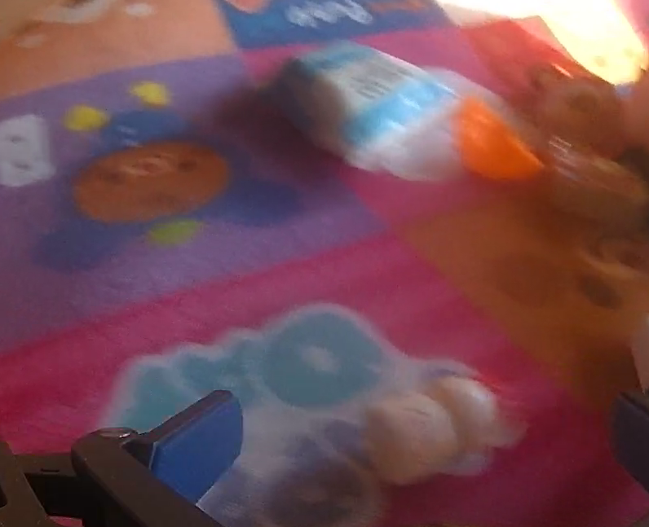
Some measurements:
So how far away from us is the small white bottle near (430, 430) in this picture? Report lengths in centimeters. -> About 17.5 centimeters.
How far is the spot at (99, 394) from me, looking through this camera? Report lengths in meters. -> About 0.199 meters.
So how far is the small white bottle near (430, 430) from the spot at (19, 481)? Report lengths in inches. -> About 4.9 inches.
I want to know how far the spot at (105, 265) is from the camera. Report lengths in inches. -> About 10.1 inches.
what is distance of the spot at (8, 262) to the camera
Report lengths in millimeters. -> About 256 millimeters.
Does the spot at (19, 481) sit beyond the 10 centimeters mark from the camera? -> No.
